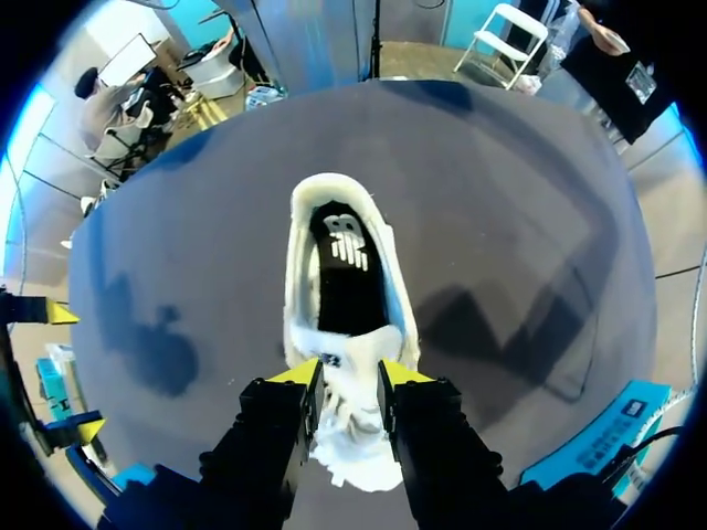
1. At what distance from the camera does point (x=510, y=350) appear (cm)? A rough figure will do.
~21 centimeters
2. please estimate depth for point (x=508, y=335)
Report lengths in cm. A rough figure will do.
~21 centimeters
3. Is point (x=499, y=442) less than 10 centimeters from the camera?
no
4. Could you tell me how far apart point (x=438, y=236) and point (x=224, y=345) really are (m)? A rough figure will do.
~0.27 meters
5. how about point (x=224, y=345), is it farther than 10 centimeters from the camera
yes
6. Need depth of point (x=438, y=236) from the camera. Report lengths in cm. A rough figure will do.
~24 centimeters
